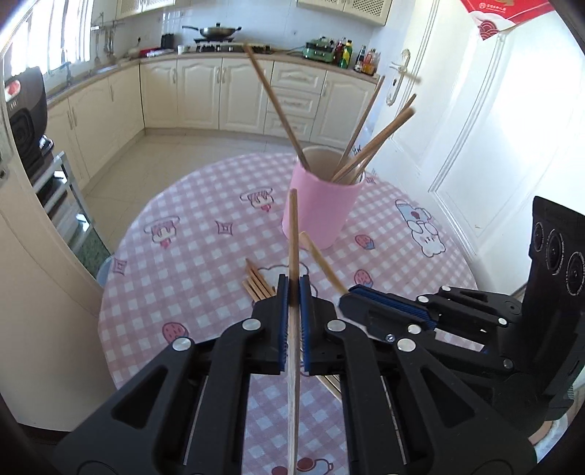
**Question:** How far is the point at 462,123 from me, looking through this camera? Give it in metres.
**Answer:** approx. 0.413 metres

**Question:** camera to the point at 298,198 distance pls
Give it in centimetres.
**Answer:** approx. 24.7 centimetres

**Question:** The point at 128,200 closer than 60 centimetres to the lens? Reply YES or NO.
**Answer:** NO

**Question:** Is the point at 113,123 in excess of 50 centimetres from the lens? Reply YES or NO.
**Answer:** YES

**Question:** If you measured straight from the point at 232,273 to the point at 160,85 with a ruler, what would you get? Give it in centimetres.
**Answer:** approx. 201.4 centimetres

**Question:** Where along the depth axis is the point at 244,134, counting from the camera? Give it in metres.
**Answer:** approx. 1.832 metres

